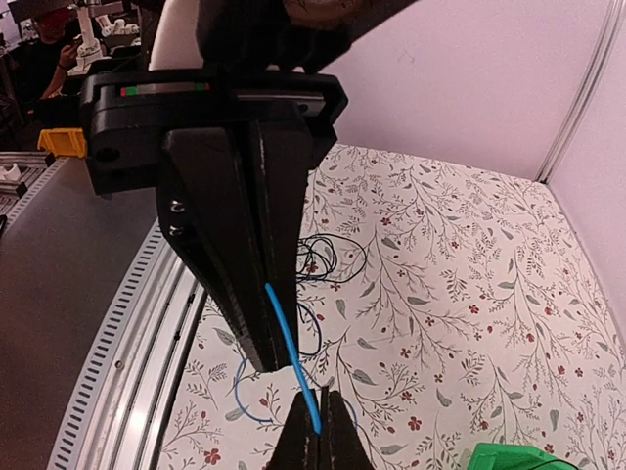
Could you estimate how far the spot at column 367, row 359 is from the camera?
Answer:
Approx. 38.6 cm.
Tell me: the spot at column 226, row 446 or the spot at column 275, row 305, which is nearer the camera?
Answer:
The spot at column 275, row 305.
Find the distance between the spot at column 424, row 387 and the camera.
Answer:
Approx. 36.1 cm.
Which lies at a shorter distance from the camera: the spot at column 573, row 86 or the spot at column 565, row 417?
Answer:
The spot at column 565, row 417.
